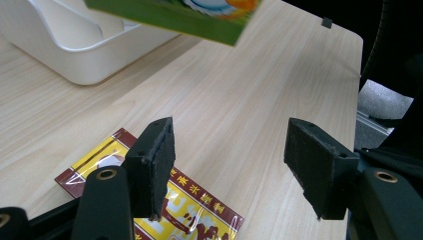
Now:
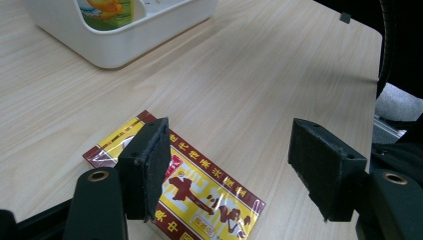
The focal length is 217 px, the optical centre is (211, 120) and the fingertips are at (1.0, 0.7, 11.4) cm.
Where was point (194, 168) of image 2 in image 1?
[171, 186]
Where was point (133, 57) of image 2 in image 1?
[111, 72]
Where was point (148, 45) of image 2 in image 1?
[126, 59]
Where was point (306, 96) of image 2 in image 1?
[288, 104]
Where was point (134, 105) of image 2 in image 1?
[111, 122]
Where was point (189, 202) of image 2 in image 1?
[165, 222]
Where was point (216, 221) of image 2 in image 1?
out of view
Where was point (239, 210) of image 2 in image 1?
[217, 227]
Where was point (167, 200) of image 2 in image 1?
[142, 222]
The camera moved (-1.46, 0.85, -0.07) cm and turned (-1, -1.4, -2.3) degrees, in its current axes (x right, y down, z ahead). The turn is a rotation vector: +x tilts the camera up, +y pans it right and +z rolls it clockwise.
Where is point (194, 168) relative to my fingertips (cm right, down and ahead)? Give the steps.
Match in image 1: (171, 186)
Lens distortion: small
Without the rotation = (171, 186) rotated by (1, 1.4, 2.3) degrees = (174, 180)
Parallax in x = 174 - 194 = -20 px
Pixels from centre = 174 - 211 = -37 px
Depth = (focal length · move right - pixels from centre · move ahead) / parallax = (217 · (-1.46) - (-37) · (-0.07)) / (-20) = (-316.82 - 2.59) / (-20) = -319.41 / (-20) = 16.0 cm
Right of the camera = (x - centre x) · depth / focal length = (194 - 211) · 16.0 / 217 = -1.3 cm
Down from the camera = (y - centre y) · depth / focal length = (168 - 120) · 16.0 / 217 = 3.5 cm
From the fingertips = (right, down, depth) - fingertips = (-1.3, 3.5, 16.0) - (1.0, 0.7, 11.4) = (-2.3, 2.8, 4.6) cm
Between the fingers? no
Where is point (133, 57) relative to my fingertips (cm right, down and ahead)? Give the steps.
Match in image 1: (111, 72)
Lens distortion: small
Without the rotation = (111, 72) rotated by (1, 1.4, 2.3) degrees = (119, 65)
Parallax in x = 119 - 133 = -14 px
Pixels from centre = 119 - 211 = -92 px
Depth = (focal length · move right - pixels from centre · move ahead) / parallax = (217 · (-1.46) - (-92) · (-0.07)) / (-14) = (-316.82 - 6.44) / (-14) = -323.26 / (-14) = 23.1 cm
Right of the camera = (x - centre x) · depth / focal length = (133 - 211) · 23.1 / 217 = -8.3 cm
Down from the camera = (y - centre y) · depth / focal length = (57 - 120) · 23.1 / 217 = -6.7 cm
From the fingertips = (right, down, depth) - fingertips = (-8.3, -6.7, 23.1) - (1.0, 0.7, 11.4) = (-9.3, -7.4, 11.7) cm
Between the fingers? no
